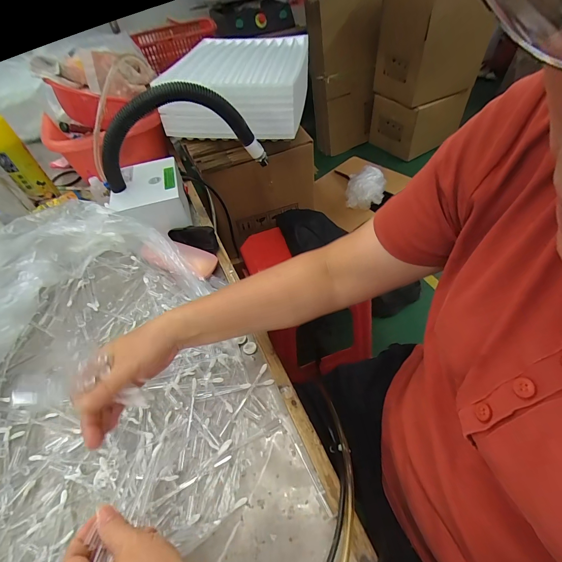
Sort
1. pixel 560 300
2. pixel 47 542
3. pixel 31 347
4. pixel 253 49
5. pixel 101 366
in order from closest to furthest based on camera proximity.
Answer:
pixel 560 300
pixel 101 366
pixel 47 542
pixel 31 347
pixel 253 49

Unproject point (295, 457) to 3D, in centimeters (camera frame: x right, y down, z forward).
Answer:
(1.7, 21.1, 36.9)

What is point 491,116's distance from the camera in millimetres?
224

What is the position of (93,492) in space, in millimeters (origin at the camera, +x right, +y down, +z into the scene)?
(-220, 249, 362)

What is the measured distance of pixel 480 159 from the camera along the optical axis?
8.76 inches

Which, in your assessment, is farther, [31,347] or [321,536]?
[31,347]

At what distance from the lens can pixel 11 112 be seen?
949mm

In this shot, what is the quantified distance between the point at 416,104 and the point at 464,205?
5.358 feet

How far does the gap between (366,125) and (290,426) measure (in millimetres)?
2111

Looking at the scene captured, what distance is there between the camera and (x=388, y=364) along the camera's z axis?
50.3 centimetres

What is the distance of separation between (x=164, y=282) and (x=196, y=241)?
0.103 metres

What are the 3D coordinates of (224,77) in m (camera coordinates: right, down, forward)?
(-0.116, -0.417, 0.632)

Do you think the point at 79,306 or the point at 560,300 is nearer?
the point at 560,300

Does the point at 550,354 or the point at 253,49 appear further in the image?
the point at 253,49

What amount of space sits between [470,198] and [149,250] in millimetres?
499

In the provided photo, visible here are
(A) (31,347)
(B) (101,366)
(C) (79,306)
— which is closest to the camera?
(B) (101,366)

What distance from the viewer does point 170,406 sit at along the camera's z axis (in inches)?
16.46

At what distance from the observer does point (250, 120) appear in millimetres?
666

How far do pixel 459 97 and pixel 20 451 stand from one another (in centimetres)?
217.9

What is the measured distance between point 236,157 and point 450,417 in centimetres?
70.0

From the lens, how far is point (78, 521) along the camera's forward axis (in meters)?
0.343

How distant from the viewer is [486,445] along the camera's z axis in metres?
0.217

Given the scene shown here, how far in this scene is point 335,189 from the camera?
1.372 meters
